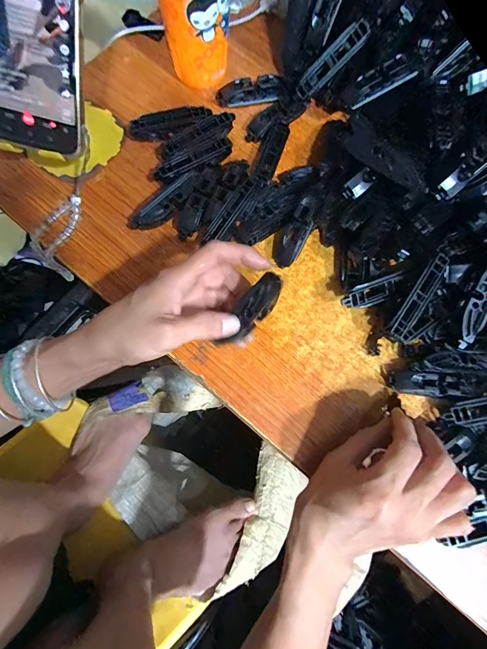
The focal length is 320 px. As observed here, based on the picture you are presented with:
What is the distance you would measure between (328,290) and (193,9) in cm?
27.0

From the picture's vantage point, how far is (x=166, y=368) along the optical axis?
0.52 meters

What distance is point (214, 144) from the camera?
1.043 feet

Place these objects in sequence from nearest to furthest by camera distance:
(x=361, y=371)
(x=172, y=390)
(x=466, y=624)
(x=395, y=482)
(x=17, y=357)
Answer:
1. (x=395, y=482)
2. (x=17, y=357)
3. (x=361, y=371)
4. (x=172, y=390)
5. (x=466, y=624)

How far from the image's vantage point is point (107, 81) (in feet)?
1.11

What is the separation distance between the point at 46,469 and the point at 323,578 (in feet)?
1.23

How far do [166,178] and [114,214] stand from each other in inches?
2.42

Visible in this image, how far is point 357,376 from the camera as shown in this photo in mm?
283

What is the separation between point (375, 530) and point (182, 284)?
202mm

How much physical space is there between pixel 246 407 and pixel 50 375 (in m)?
0.15

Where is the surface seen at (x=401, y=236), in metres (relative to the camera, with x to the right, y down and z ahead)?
(0.139, -0.077, 0.281)

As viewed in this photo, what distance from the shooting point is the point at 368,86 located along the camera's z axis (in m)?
0.30

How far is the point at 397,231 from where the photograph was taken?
281 mm

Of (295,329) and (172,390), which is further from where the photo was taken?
(172,390)

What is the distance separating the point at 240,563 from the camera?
1.312 feet

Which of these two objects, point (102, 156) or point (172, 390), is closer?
point (102, 156)

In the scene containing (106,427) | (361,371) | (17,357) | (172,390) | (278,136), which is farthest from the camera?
(172,390)

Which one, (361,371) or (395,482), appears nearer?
(395,482)

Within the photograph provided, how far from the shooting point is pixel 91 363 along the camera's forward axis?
0.23m

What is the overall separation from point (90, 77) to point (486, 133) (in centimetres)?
38.3

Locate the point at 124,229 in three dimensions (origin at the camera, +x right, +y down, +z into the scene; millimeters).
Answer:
(-114, -91, 306)

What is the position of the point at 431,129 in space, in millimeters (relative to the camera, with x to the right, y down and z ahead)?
(167, -174, 285)

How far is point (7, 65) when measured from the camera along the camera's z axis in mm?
239
